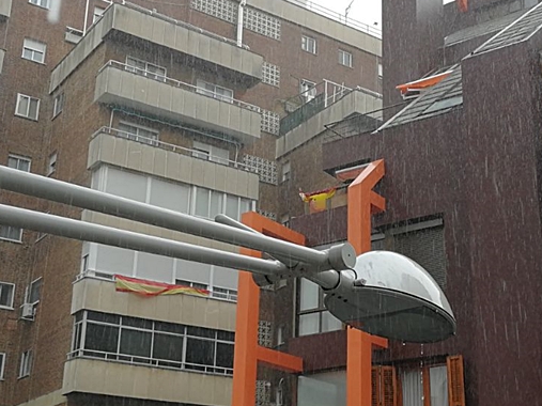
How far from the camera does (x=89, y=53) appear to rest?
3353 centimetres

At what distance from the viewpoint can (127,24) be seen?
3272 cm

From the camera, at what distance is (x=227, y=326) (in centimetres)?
3086

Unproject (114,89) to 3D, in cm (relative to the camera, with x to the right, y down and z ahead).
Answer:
(-477, -351, 3154)

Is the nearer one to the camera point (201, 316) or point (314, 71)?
point (201, 316)

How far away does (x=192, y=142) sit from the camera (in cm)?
3397

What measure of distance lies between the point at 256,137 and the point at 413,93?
11.0 metres

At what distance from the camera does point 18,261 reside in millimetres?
33595

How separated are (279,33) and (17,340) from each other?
703 inches

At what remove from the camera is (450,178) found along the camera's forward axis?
19.2 meters

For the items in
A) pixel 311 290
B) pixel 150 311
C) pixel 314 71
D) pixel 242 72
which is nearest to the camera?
pixel 311 290

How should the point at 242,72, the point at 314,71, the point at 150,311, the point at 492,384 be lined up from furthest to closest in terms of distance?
the point at 314,71 > the point at 242,72 > the point at 150,311 > the point at 492,384

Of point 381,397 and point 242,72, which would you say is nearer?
point 381,397

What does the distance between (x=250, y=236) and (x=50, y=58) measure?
3335 cm

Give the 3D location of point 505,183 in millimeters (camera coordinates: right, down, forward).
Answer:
(4050, -339, 17165)

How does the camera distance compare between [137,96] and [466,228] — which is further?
[137,96]

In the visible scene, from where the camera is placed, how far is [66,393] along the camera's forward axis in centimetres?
2797

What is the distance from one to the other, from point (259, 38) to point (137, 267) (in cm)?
1600

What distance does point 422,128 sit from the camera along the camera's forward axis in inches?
785

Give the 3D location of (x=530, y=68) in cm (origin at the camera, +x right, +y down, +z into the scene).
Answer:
(460, -238, 1746)

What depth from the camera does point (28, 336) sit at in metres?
32.2

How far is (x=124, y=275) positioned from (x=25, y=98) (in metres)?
9.87

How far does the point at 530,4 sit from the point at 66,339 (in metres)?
16.3
